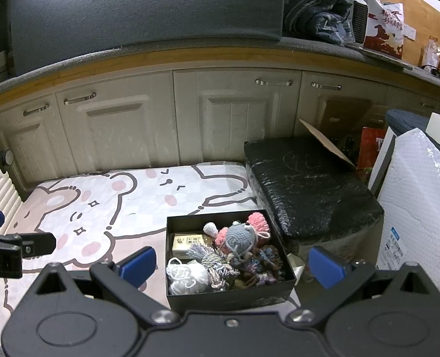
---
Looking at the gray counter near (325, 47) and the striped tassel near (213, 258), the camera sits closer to the striped tassel.
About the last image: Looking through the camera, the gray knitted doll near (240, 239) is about 37 centimetres away.
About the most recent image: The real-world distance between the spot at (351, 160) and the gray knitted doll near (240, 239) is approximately 51 centimetres.
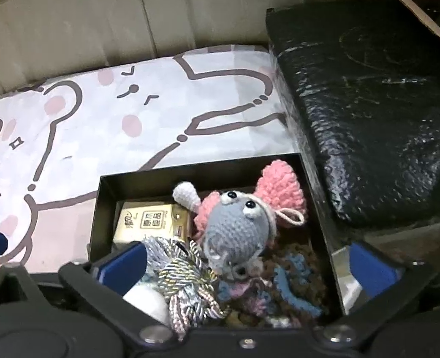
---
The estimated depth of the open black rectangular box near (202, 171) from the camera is 30 centimetres.
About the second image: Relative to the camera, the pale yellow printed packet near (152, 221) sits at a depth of 30 centimetres.
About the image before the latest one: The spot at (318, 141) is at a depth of 64 centimetres.
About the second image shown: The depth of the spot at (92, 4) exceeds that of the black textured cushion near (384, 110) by 13 centimetres.
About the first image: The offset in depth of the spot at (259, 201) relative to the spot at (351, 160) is -13 centimetres.
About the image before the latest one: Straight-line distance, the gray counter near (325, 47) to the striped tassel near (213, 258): 58 centimetres.
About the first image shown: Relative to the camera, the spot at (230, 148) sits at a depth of 70 centimetres.
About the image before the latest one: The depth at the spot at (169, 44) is 48 centimetres.
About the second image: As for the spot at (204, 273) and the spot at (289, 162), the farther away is the spot at (289, 162).
